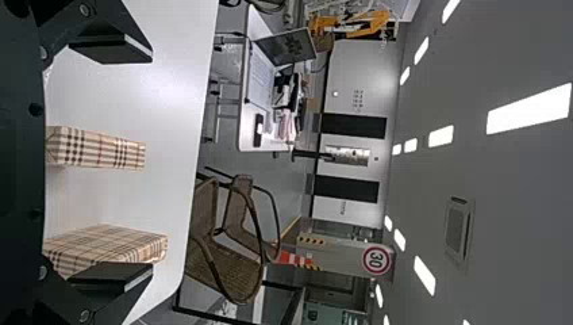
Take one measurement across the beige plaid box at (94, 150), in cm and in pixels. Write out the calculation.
Physical span ≈ 3.1 cm
Edge pixels: (94, 167), (96, 133)
Apparent span = √((96 - 94)² + (167 - 133)²) = 34 px
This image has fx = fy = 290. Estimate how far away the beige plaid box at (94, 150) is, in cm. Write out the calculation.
Distance from the camera = focal length · physical span / apparent span = 290 · 3.1 / 34 = 26.4 cm
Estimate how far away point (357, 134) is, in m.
9.754
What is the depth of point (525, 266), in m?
2.453
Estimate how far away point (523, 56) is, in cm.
286.9
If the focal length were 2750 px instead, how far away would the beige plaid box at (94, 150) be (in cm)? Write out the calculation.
Distance from the camera = focal length · physical span / apparent span = 2750 · 3.1 / 34 = 250.7 cm
